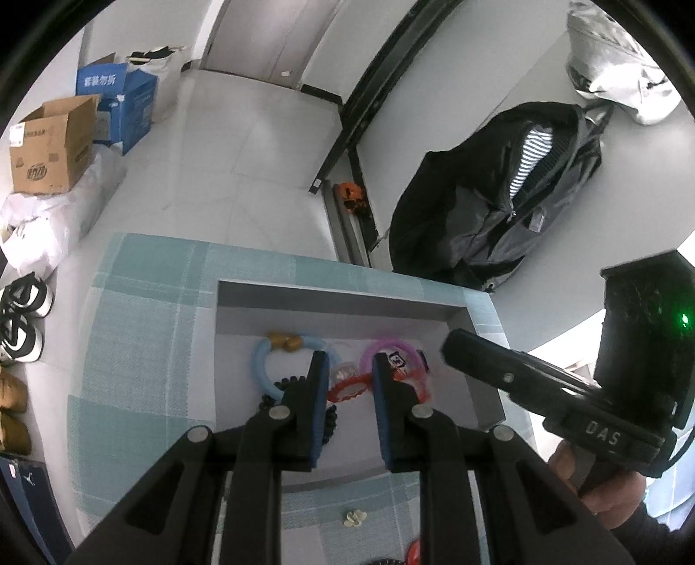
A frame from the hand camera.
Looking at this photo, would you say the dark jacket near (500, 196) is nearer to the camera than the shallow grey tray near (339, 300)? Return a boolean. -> false
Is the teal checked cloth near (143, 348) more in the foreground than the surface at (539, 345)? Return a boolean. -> true
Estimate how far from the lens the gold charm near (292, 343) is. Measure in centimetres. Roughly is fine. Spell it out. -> seventeen centimetres
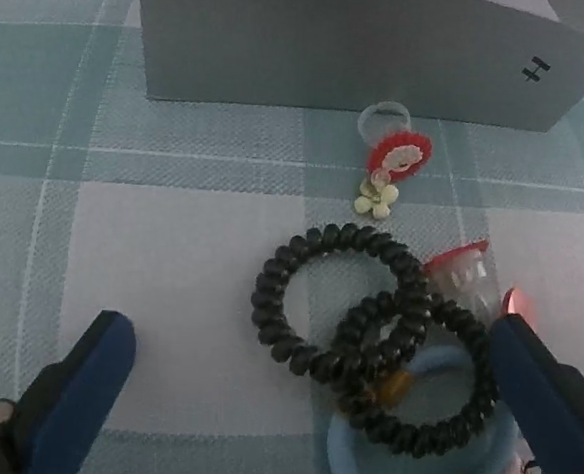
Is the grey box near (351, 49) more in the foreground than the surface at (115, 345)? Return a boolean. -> false
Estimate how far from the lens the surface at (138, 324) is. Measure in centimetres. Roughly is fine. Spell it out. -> twelve centimetres
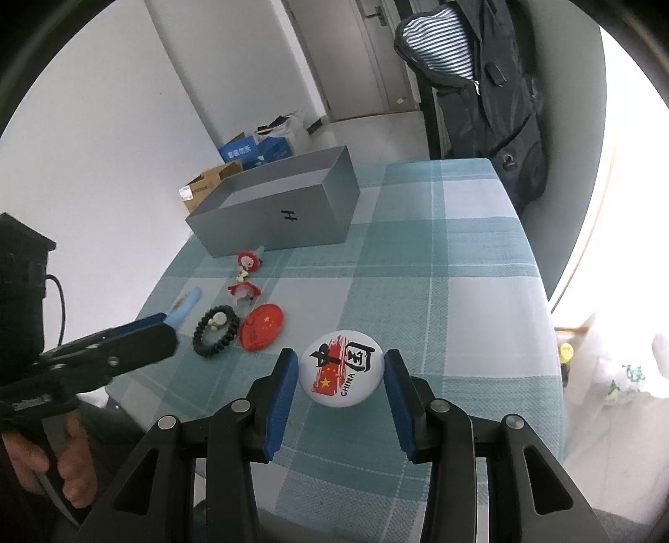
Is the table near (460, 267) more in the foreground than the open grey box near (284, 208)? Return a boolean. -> true
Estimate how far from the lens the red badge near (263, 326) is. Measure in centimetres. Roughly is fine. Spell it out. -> nineteen centimetres
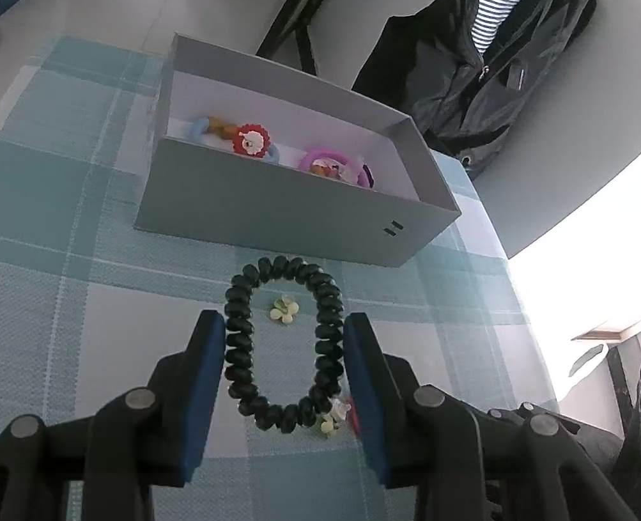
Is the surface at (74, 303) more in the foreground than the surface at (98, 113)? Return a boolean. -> true
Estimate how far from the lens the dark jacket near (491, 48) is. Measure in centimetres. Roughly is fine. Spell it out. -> forty-one centimetres
